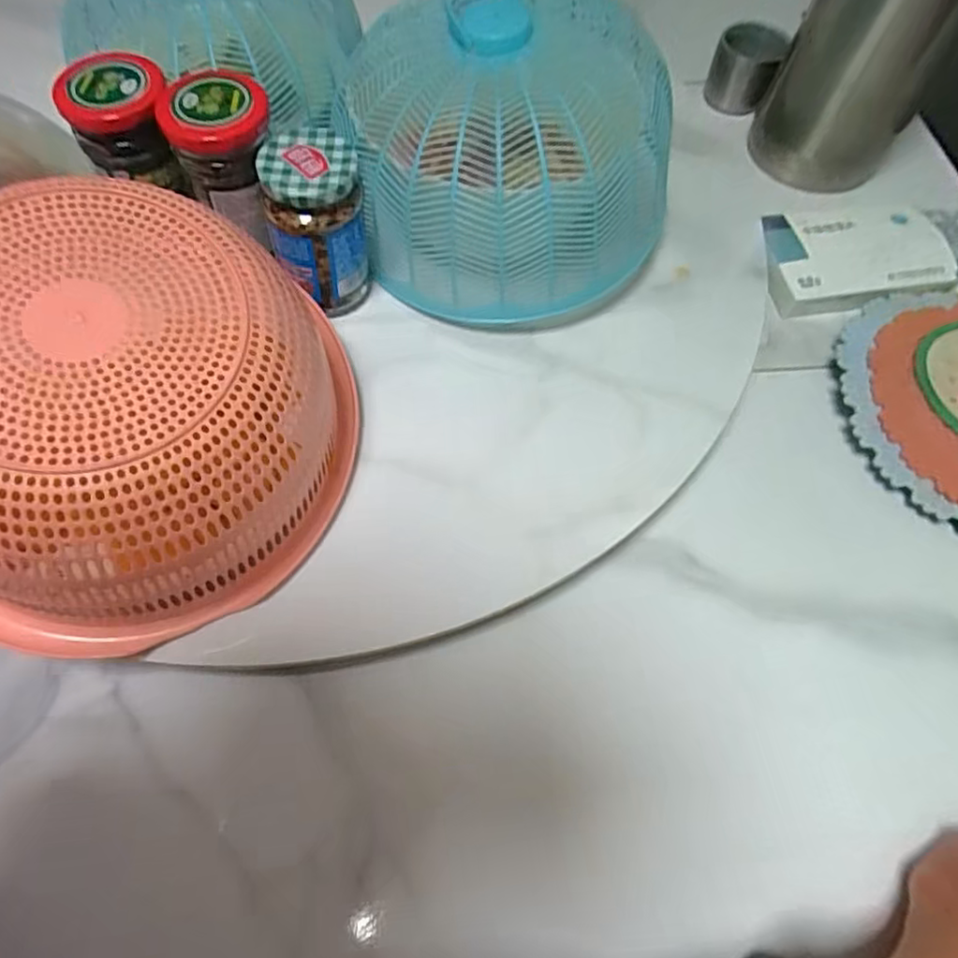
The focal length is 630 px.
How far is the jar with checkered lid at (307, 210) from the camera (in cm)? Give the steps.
Endpoints: (301, 126), (338, 315)
Physical span ≈ 12.5 cm
Span in pixels = √((338 − 301)² + (315 − 126)²) = 193 px
Depth = focal length × physical span / span in pixels = 630 × 12.5 / 193 = 40.8 cm
